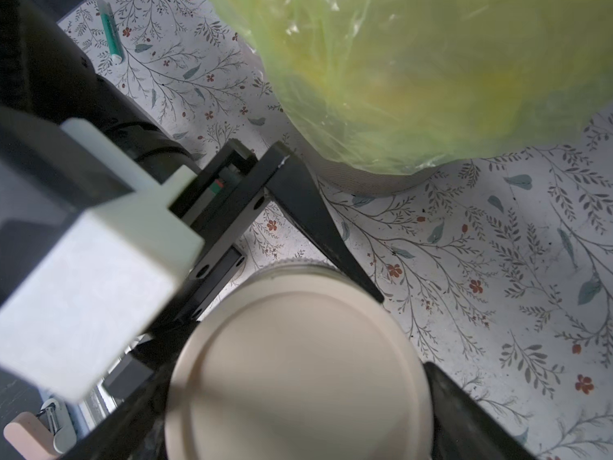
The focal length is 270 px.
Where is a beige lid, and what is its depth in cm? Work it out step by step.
Location: (298, 386)
Edges: (175, 368), (422, 368)
Span in pixels = 422 - 175 = 247 px
Real span ≈ 7.5 cm
Depth = focal length × real span / span in pixels = 270 × 7.5 / 247 = 8.2 cm
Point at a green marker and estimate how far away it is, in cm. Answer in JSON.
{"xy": [108, 25], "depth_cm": 47.5}
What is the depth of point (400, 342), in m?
0.083
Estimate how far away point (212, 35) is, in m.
0.452
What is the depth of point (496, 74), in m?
0.109
